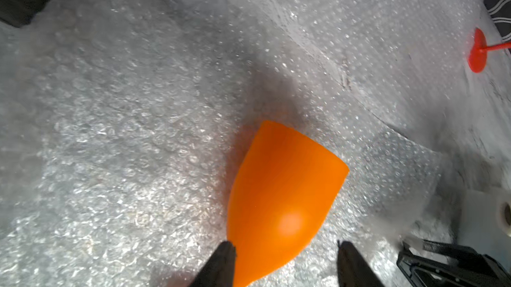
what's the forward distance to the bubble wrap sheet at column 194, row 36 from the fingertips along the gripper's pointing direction 14.3 centimeters
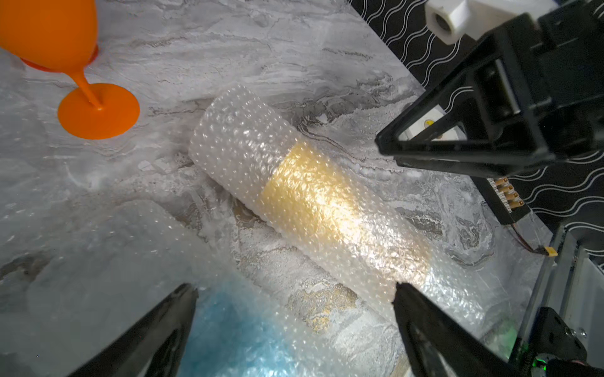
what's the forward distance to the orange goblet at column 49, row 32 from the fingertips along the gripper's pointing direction 11.6 centimeters
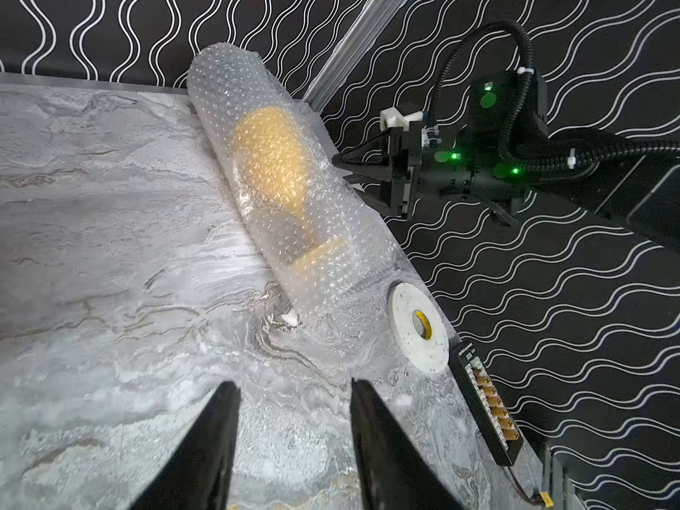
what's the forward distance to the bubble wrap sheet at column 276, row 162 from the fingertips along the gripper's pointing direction 28.1 centimeters
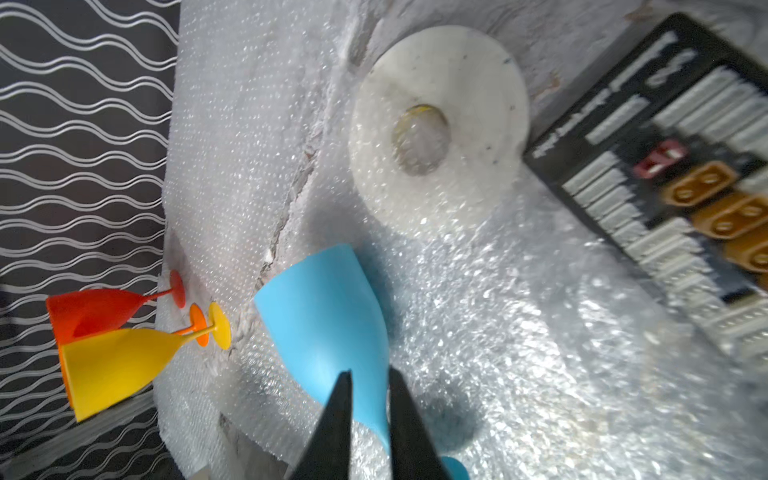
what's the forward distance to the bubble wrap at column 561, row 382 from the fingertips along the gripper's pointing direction 4.2 centimeters
